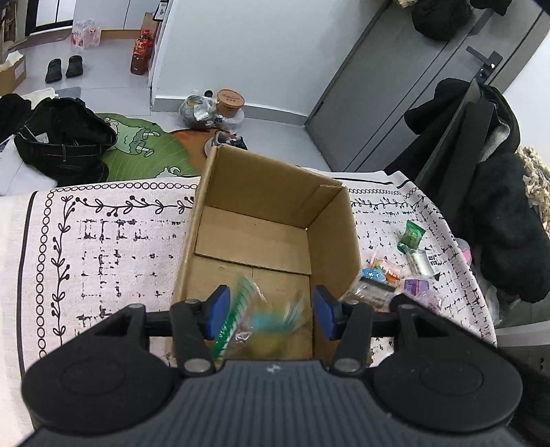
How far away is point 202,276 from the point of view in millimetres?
263

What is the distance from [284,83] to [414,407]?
144.6 centimetres

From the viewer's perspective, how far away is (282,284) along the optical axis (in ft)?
0.96

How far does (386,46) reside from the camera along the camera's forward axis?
0.93 metres

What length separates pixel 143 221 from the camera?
0.27m

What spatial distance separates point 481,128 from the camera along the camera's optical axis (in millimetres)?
355

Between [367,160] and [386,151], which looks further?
[367,160]

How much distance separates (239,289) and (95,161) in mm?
764

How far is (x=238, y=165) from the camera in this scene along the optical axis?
261mm

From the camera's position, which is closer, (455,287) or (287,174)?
(287,174)

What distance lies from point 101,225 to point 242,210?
17.3cm

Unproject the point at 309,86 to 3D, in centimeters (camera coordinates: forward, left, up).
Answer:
(128.6, -21.1, 80.8)

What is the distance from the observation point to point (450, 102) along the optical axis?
51.7 centimetres

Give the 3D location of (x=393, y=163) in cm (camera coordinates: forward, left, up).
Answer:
(72.4, -38.2, 20.7)

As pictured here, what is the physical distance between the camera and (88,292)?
19.9cm

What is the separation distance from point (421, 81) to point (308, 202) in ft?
3.32

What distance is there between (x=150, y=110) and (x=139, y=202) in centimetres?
104.2

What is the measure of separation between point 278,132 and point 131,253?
50.42 inches

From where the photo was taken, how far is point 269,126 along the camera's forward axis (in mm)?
1378

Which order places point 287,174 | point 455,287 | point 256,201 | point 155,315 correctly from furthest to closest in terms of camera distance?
point 455,287
point 256,201
point 287,174
point 155,315

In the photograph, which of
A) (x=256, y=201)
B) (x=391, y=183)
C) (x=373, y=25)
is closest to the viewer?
(x=256, y=201)

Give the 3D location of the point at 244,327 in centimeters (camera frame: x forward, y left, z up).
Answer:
(24.7, 2.8, -10.0)

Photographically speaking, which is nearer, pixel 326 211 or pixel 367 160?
pixel 326 211
